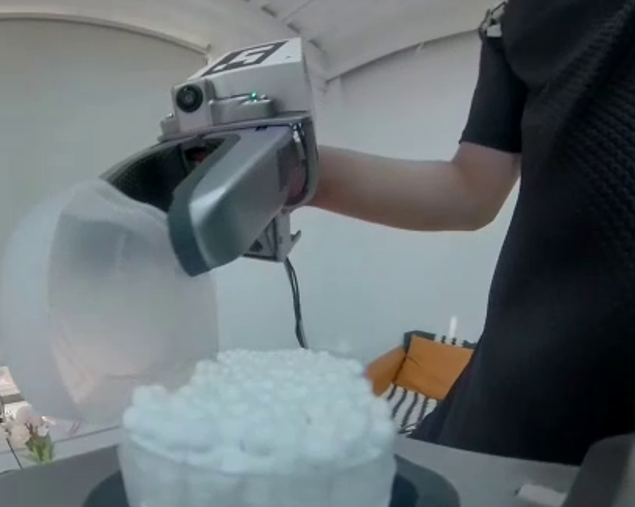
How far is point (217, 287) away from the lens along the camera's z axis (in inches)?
47.81

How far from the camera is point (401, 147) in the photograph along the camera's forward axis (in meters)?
1.77

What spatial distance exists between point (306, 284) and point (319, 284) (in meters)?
0.15

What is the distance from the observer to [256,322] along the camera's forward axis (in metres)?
1.41

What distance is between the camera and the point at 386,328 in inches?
67.35

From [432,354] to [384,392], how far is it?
38.2 centimetres

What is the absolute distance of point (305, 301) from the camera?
1771 millimetres

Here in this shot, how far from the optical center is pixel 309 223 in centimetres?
183.8

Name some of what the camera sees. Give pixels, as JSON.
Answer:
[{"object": "container", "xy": [251, 506]}]

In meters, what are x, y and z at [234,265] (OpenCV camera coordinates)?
(-0.475, 0.063, 1.306)

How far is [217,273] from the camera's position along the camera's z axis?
3.995ft

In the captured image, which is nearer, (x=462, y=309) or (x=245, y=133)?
(x=245, y=133)

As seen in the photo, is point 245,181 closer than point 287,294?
Yes

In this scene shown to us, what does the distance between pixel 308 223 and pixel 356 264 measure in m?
0.49

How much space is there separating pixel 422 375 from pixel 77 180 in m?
2.18

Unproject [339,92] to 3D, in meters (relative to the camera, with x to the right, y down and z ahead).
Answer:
(0.235, -1.467, 2.052)

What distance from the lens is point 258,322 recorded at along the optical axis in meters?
1.42

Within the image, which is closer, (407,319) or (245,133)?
(245,133)
